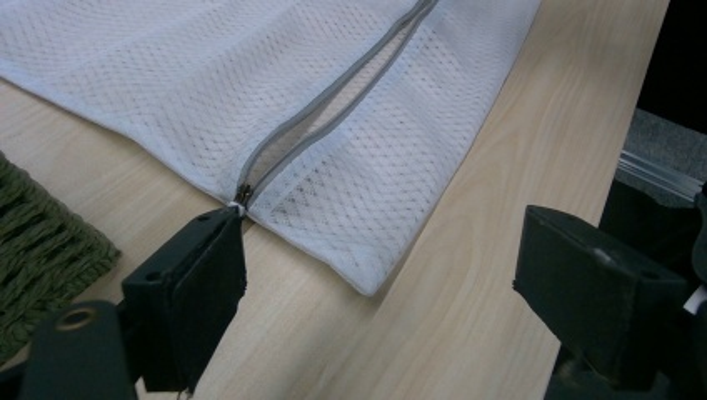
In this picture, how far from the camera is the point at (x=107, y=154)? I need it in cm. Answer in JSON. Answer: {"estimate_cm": 19.6}
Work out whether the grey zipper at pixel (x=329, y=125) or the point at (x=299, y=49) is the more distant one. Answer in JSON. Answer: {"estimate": "point at (x=299, y=49)"}
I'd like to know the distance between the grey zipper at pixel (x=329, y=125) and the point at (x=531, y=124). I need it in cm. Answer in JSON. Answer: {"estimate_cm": 13.5}
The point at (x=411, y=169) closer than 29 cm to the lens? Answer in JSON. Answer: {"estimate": true}
